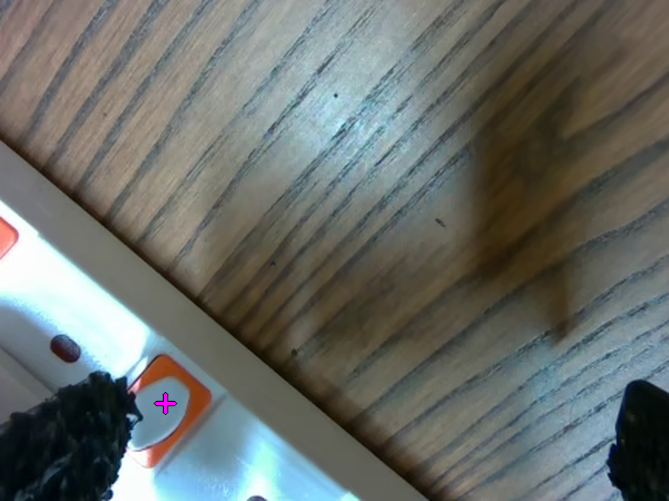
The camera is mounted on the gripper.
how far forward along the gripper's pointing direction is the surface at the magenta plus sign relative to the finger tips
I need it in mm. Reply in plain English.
In the gripper's forward direction, the gap from the tips to the surface at the magenta plus sign measures 9 millimeters.
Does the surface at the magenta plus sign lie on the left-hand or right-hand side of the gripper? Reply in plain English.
To line up with the surface at the magenta plus sign, the gripper must shift left.
